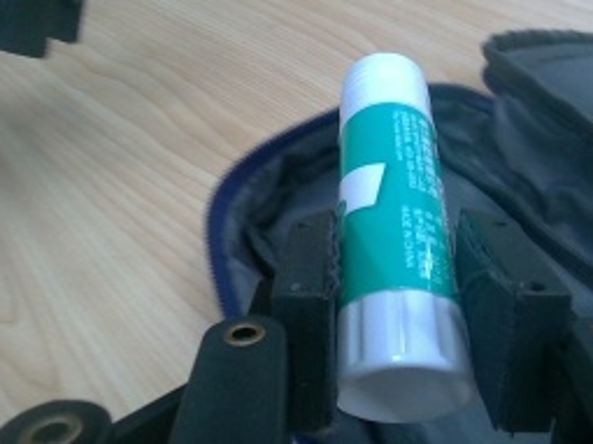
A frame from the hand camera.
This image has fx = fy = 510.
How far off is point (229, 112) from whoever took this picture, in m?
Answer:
0.278 meters
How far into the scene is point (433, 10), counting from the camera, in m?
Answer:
0.310 meters
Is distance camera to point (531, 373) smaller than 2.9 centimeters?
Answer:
no
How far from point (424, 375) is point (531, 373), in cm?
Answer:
1.5 centimeters
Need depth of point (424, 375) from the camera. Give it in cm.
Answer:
7.3 centimeters
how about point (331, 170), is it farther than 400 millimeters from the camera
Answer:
no
